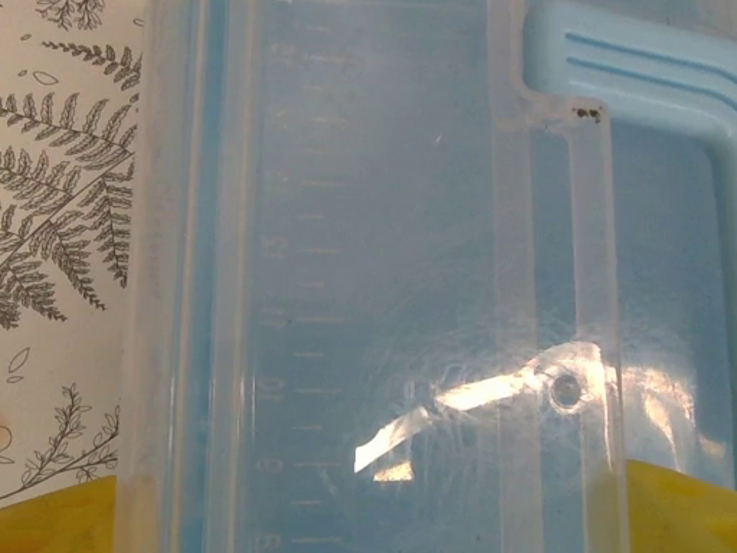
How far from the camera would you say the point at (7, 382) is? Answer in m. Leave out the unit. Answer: 0.179
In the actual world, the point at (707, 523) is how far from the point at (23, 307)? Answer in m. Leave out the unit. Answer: 0.195
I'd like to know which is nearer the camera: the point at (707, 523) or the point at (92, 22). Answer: point at (707, 523)
